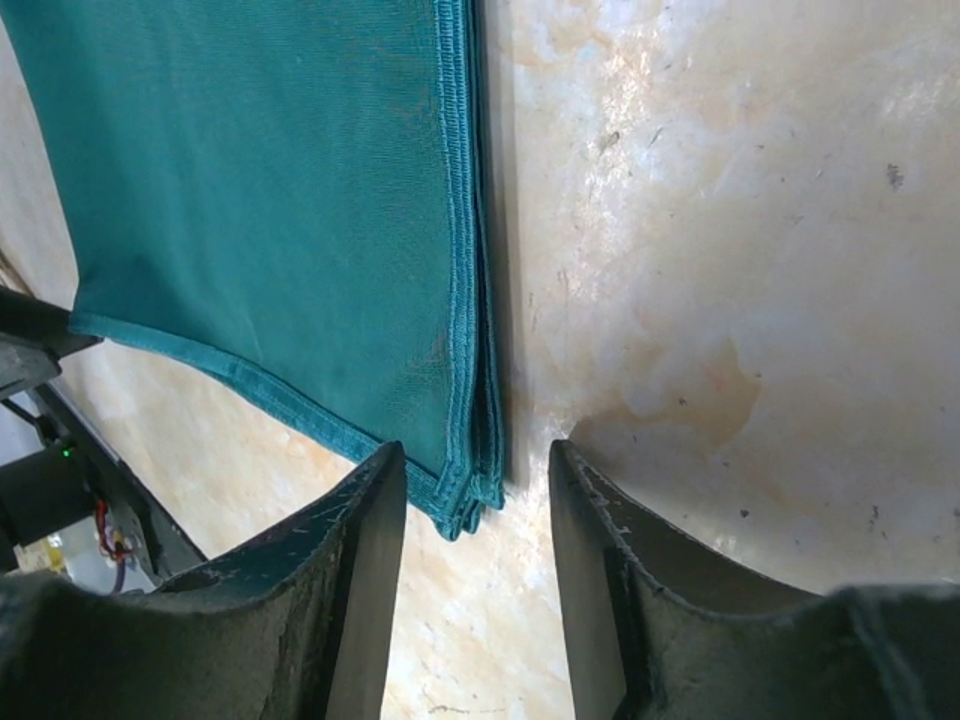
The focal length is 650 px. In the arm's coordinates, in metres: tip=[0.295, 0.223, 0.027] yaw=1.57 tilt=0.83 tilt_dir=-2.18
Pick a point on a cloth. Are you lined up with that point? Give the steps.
Cloth: pixel (258, 126)
Going straight down, the gripper lands at: (511, 433)
Offset right in the picture ~ -0.095 m
Offset up in the picture ~ 0.064 m
Picture right, in the arm's axes = (cos(yaw), sin(yaw)) = (cos(1.57), sin(1.57)) = (0.001, 1.000)
Picture up, in the arm's axes = (-sin(yaw), cos(yaw)) = (-1.000, 0.001)
Move = offset right * picture right + offset up * picture up = -0.095 * (0.001, 1.000) + 0.064 * (-1.000, 0.001) = (-0.064, -0.095) m
Goal = tip + move = (0.295, 0.223) + (-0.064, -0.095) = (0.231, 0.128) m
Distance to move = sqrt((-0.064)**2 + (-0.095)**2) = 0.115 m
Lined up (within 0.02 m)? 0.115 >= 0.02, so no
